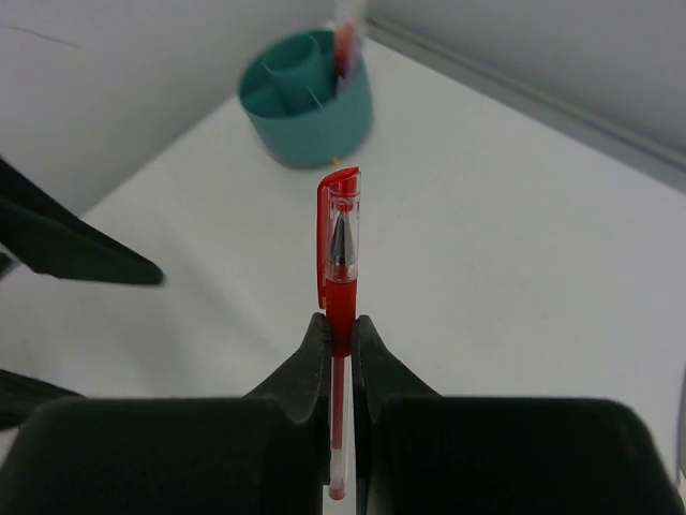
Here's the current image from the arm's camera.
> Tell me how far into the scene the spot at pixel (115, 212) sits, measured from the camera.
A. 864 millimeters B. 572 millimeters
B.
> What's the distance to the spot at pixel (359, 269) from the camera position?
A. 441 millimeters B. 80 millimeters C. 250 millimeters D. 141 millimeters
A.
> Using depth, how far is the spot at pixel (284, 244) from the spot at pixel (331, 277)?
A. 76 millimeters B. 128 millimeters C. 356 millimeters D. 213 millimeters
C.
